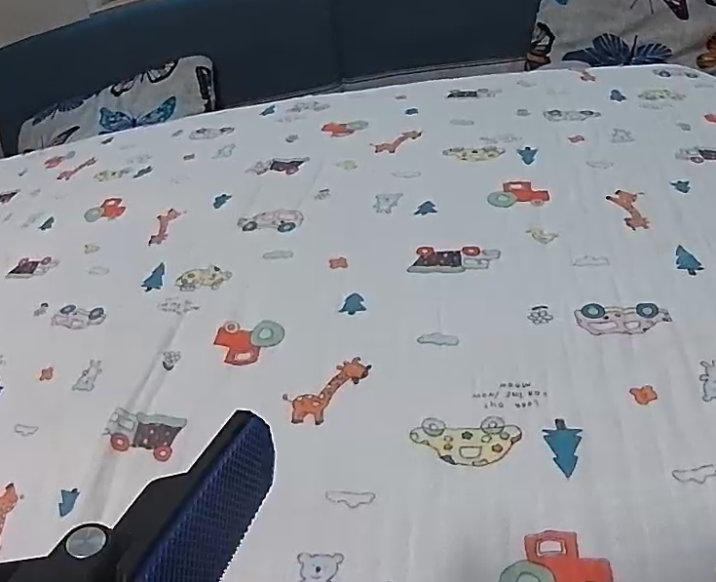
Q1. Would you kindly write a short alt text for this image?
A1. A gripper finger over a white cloth with a playful children's print.

Q2. how far is it the point at x=201, y=161 to the blue sofa at x=337, y=23
A2. Around 87 cm

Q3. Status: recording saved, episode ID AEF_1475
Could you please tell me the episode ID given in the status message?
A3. The episode ID is AEF_1475.

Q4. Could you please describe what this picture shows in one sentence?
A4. A white cloth printed with colourful vehicles, animals and trees covers a surface in front of dark blue upholstered seating with butterfly-patterned cushions, while a black and blue gripper finger reaches in from the lower left.

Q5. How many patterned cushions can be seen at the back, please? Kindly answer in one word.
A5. Two

Q6. Measure how far the point at x=507, y=96 and the point at x=88, y=57 are from each other.
A6. Around 125 cm

